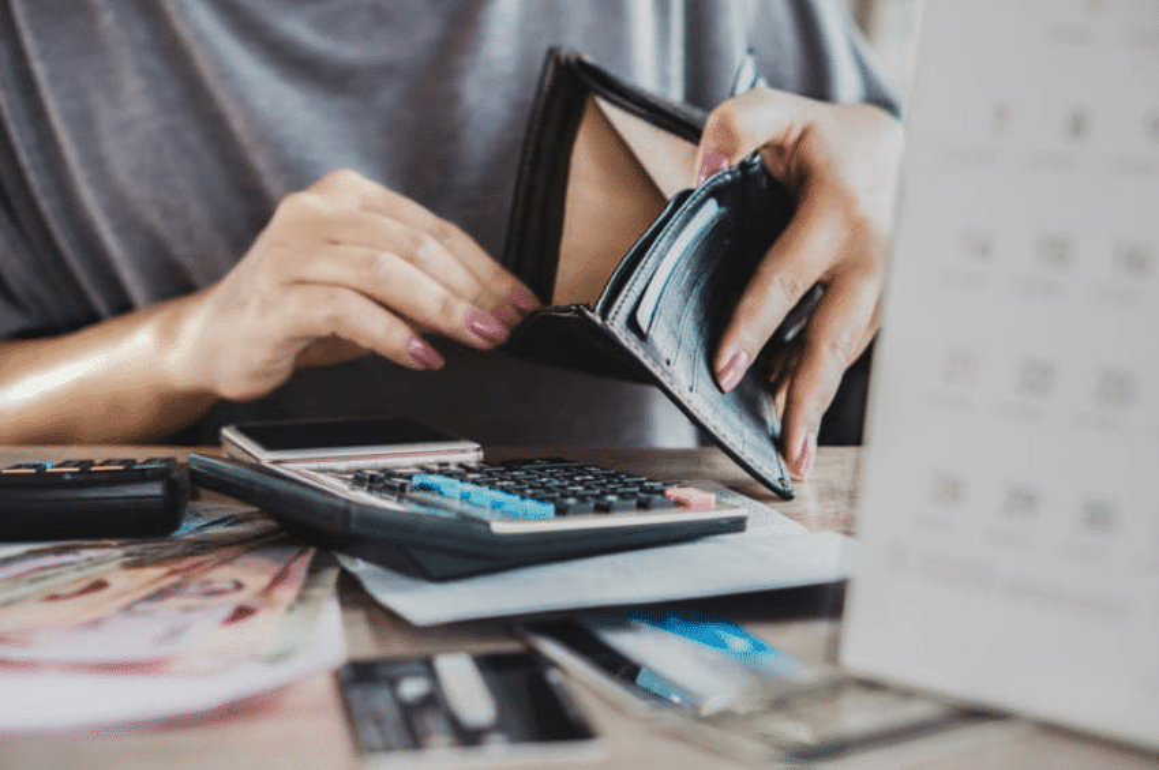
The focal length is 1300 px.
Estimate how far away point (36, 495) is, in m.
0.398
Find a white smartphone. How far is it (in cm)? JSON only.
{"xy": [347, 442], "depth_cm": 52.2}
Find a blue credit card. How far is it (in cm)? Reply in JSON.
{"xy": [724, 639], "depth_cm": 33.7}
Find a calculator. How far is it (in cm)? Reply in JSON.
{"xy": [460, 503], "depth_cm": 38.3}
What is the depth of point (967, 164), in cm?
29.4
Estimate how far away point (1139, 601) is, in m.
0.283
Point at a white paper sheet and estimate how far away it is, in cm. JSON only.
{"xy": [626, 573], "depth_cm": 36.5}
